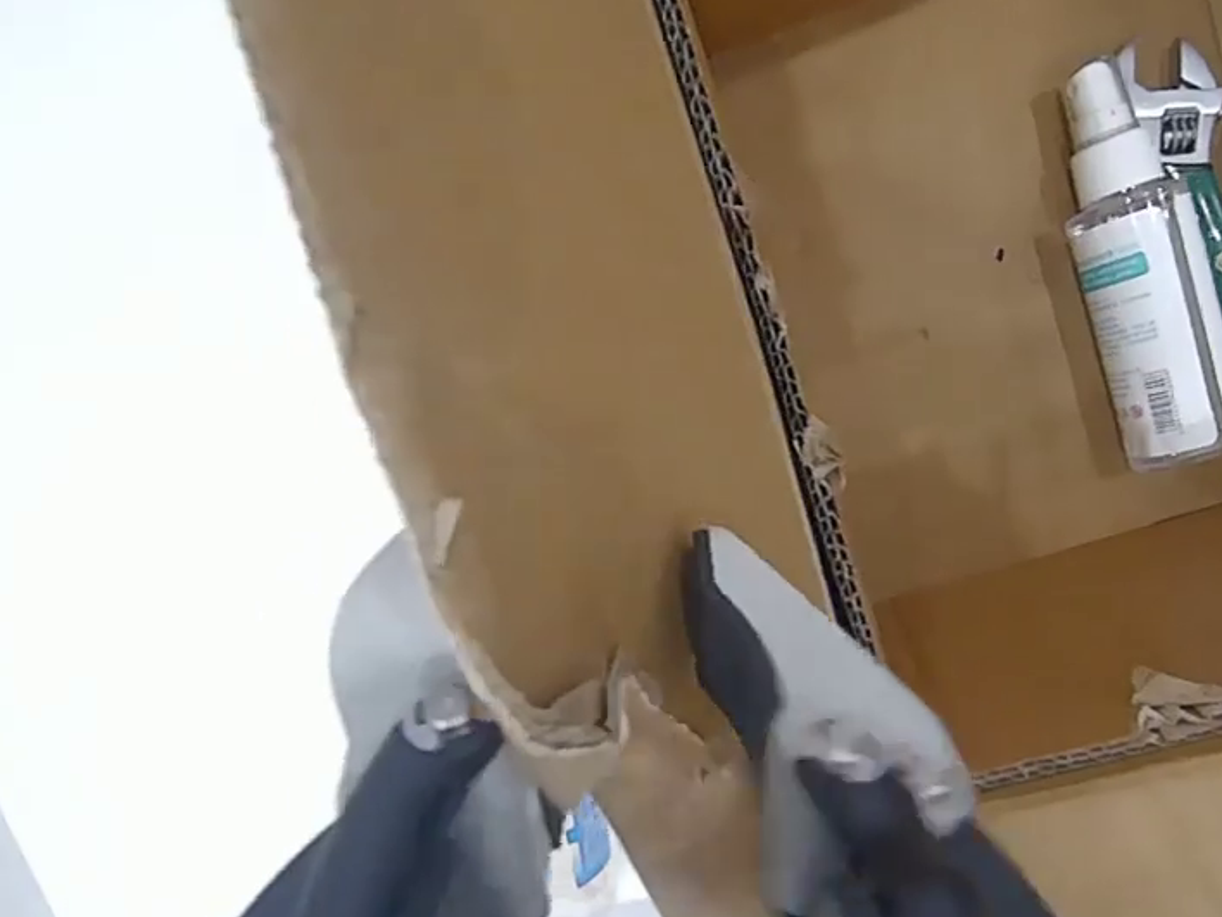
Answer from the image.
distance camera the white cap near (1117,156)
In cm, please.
around 27.5 centimeters

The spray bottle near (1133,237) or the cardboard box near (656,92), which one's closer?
the cardboard box

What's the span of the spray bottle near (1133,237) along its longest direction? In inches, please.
around 5.6 inches

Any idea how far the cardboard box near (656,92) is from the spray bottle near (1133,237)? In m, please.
around 0.194 meters

